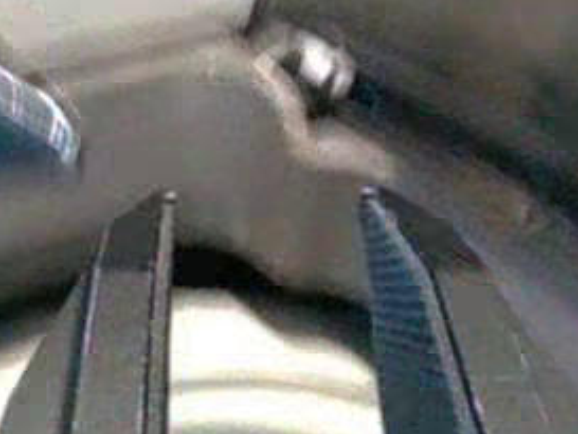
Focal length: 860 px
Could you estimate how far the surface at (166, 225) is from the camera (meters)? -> Approx. 0.093 meters.
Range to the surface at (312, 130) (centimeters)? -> Approx. 37.2 centimeters.
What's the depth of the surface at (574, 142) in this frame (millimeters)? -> Approx. 331 millimeters.
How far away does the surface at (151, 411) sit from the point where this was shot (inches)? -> Approx. 2.9 inches.
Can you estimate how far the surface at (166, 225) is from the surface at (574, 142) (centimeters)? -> Approx. 26.7 centimeters.
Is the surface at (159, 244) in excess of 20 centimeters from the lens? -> No.
